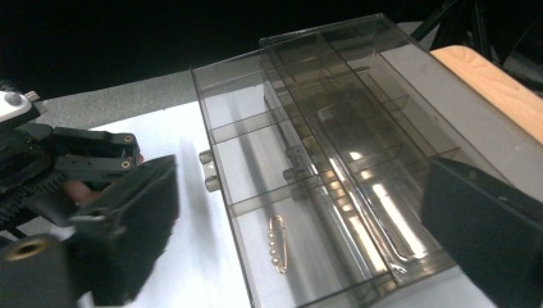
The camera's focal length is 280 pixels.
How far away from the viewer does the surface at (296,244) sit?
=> That's 0.252 metres.
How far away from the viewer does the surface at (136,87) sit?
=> That's 1.259 metres.
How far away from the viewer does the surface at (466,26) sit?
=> That's 1.236 metres.
